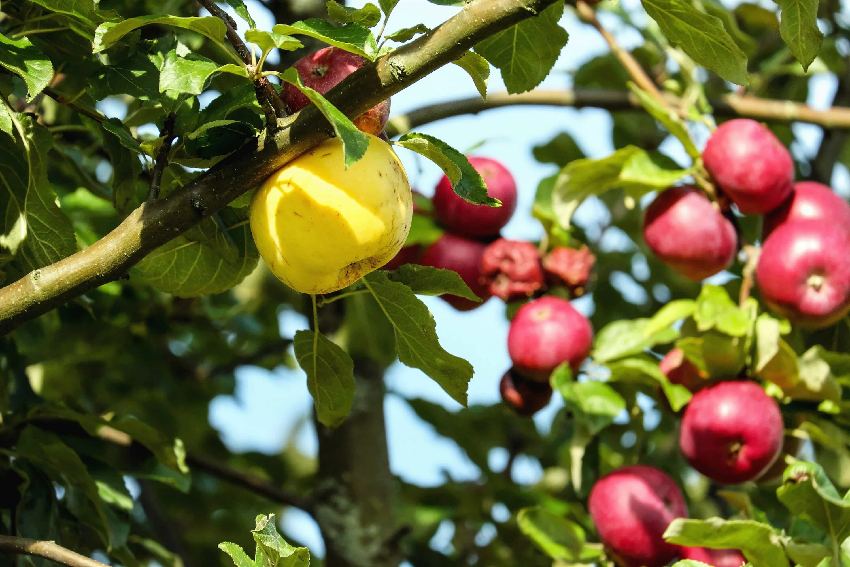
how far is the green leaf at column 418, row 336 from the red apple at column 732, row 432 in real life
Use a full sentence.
The real-world distance between the red apple at column 732, row 432 and the green leaf at column 418, row 336 is approximately 254 mm.
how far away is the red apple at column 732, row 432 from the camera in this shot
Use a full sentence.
Along the camera's viewing axis, the red apple at column 732, row 432 is 821 mm out.
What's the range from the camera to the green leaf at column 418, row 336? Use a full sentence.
From the viewpoint of this photo, the green leaf at column 418, row 336 is 669 mm away.
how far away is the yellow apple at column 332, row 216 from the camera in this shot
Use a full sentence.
The camera sees the yellow apple at column 332, row 216 at a depth of 592 mm.
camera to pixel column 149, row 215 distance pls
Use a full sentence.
The estimated depth of pixel column 149, row 215 from the camera is 589 mm.
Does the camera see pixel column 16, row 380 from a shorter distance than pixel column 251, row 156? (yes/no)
no
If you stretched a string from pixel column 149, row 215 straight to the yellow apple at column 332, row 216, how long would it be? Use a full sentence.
The segment joining pixel column 149, row 215 and the yellow apple at column 332, row 216 has a length of 81 mm.
